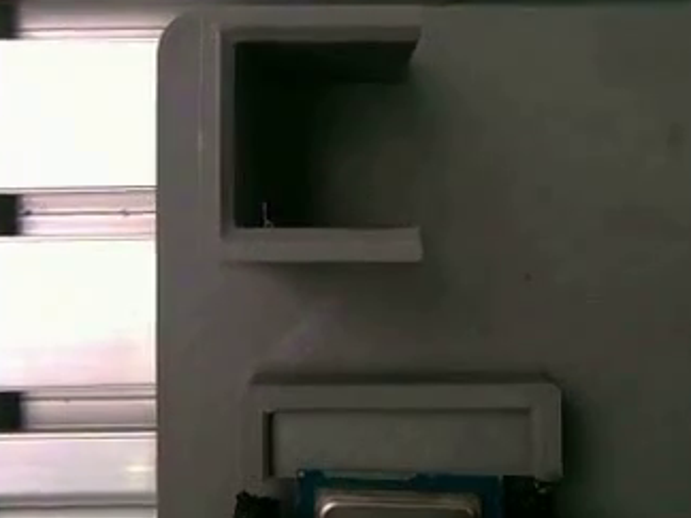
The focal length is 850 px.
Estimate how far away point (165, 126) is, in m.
0.167
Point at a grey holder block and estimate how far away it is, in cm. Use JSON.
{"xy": [497, 429], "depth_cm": 15.5}
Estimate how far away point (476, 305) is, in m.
0.165
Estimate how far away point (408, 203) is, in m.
0.166
